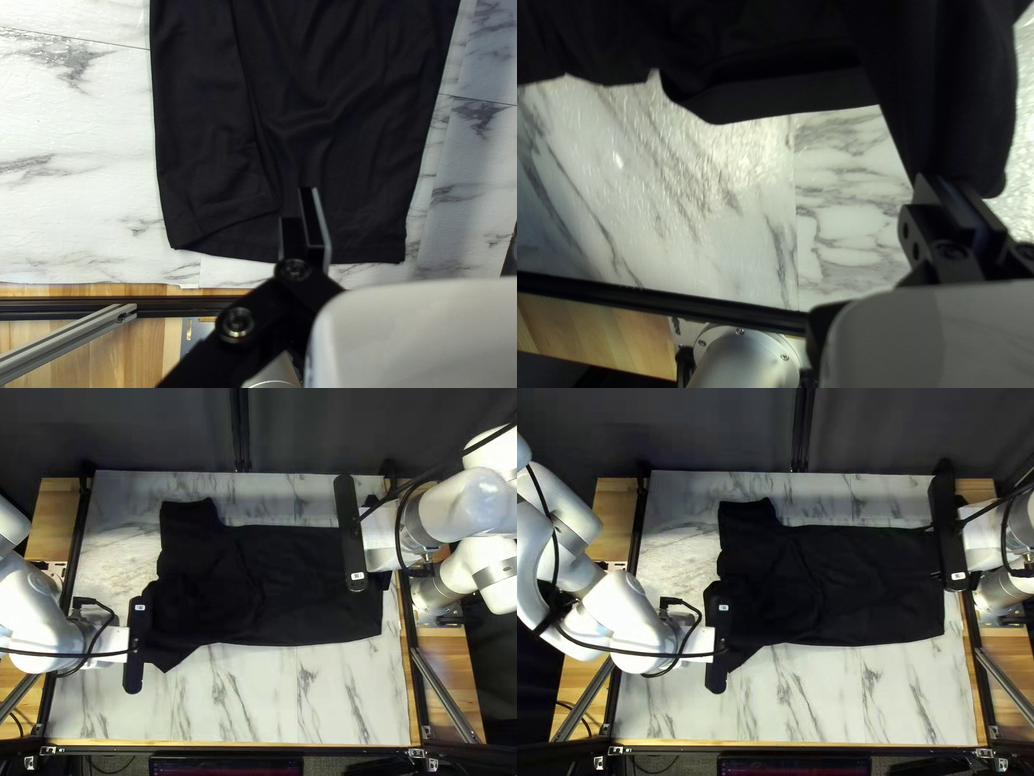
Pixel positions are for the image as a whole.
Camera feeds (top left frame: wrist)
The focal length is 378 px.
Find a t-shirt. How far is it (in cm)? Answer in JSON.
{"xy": [345, 129], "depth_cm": 47.0}
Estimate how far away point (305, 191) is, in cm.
13.7
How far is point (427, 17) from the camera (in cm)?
45.1
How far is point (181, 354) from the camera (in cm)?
50.3
